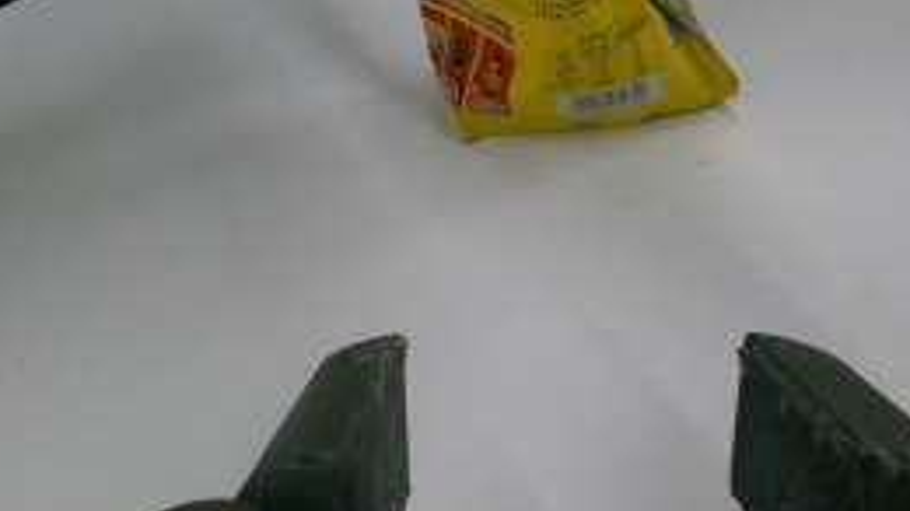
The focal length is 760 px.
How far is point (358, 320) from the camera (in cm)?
23.5
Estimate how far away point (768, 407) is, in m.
0.093
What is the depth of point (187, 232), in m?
0.272
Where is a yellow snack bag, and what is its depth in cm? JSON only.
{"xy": [568, 47], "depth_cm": 22.7}
